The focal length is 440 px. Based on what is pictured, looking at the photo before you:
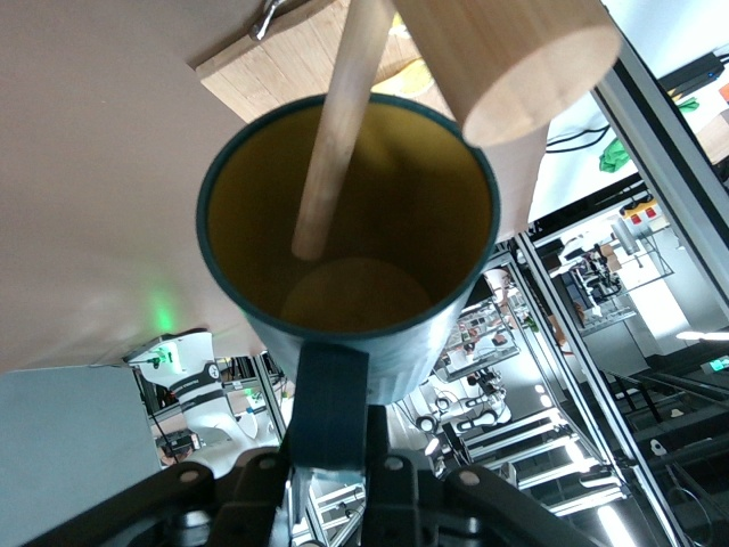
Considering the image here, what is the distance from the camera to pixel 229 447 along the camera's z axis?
108.4 cm

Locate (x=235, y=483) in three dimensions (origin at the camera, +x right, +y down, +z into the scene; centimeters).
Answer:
(-3.5, 5.4, 11.5)

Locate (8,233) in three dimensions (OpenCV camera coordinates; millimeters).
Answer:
(-411, -52, 501)

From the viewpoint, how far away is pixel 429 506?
10.8 centimetres

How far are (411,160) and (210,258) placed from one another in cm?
7.1

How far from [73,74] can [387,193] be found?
340 millimetres

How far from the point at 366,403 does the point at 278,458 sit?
34 mm

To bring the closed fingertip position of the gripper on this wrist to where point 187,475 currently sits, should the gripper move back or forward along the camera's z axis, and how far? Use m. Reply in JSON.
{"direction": "back", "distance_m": 0.056}

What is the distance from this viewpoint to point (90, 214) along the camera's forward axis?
52.9 centimetres

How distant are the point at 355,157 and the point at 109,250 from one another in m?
0.59

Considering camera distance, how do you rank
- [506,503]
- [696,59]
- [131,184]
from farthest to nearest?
1. [696,59]
2. [131,184]
3. [506,503]

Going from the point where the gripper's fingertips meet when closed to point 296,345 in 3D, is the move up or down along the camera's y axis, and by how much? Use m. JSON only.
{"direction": "up", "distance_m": 0.046}

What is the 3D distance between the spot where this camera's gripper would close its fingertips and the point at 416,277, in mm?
74

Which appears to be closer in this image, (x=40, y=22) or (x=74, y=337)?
(x=40, y=22)

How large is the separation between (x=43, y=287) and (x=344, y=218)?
662 mm

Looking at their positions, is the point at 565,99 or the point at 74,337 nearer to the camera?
the point at 565,99

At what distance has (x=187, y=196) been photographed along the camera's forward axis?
580 mm

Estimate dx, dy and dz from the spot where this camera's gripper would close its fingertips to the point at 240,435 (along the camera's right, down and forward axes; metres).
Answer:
(-0.318, 0.345, 0.973)

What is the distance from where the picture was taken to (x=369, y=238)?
18.5cm

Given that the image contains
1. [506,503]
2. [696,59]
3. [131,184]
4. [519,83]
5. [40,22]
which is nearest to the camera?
[519,83]

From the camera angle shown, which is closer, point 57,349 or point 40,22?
point 40,22

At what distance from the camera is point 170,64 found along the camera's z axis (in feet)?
1.25

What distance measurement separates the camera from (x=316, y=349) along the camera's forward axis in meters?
0.11

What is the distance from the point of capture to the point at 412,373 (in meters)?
0.14

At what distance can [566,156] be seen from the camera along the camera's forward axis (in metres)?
1.06

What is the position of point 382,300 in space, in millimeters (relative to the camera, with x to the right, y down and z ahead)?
(6, 9, 186)

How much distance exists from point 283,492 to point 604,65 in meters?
0.11
